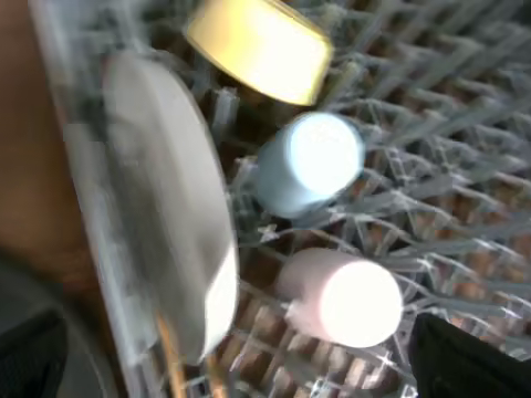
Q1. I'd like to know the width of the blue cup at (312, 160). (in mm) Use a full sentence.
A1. The breadth of the blue cup at (312, 160) is about 62 mm.

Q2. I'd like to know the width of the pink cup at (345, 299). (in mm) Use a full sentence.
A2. The breadth of the pink cup at (345, 299) is about 60 mm.

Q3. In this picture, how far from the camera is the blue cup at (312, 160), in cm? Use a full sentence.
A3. The camera sees the blue cup at (312, 160) at a depth of 24.5 cm.

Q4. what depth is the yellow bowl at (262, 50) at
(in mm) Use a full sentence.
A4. The yellow bowl at (262, 50) has a depth from the camera of 251 mm.

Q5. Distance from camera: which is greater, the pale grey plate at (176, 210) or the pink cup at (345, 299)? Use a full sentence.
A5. Depth comparison of the pale grey plate at (176, 210) and the pink cup at (345, 299): the farther is the pink cup.

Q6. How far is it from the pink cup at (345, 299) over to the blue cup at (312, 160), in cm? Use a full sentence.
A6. The real-world distance between the pink cup at (345, 299) and the blue cup at (312, 160) is approximately 9.4 cm.

